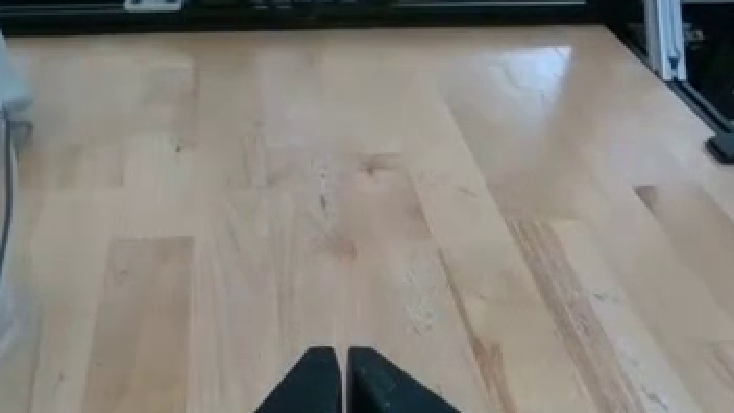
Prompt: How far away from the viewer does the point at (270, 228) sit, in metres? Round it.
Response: The point at (270, 228) appears at a camera distance of 0.40 m.

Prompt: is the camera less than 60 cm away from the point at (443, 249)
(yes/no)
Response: yes

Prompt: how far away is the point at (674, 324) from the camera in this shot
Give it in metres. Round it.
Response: Looking through the camera, the point at (674, 324) is about 0.36 m away.

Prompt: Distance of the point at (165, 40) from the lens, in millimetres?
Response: From the lens, the point at (165, 40) is about 586 mm away.

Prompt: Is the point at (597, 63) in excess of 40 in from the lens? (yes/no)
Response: no

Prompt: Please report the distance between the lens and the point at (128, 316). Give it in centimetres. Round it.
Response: The point at (128, 316) sits 33 cm from the camera.

